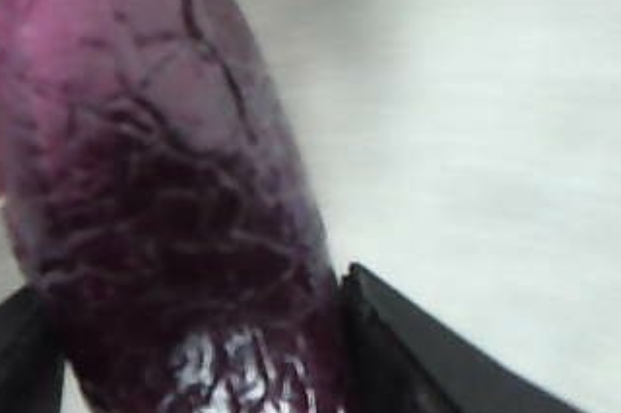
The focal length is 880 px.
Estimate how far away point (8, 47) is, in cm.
9.7
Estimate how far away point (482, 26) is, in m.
0.191
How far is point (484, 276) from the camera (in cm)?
20.1
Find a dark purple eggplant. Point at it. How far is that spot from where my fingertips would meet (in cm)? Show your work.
Where the fingertips would meet: at (206, 293), depth ≈ 13.3 cm
Dark purple eggplant: at (152, 233), depth ≈ 10.0 cm
Ahead = object depth - fingertip depth = 10.0 - 13.3 = -3.3 cm
Right of the fingertips ≈ -0.6 cm
Down from the fingertips ≈ -1.3 cm
Straight-line distance = sqrt(ahead^2 + right^2 + down^2) = sqrt((-3.3)^2 + (-0.6)^2 + (-1.3)^2) = 3.6 cm
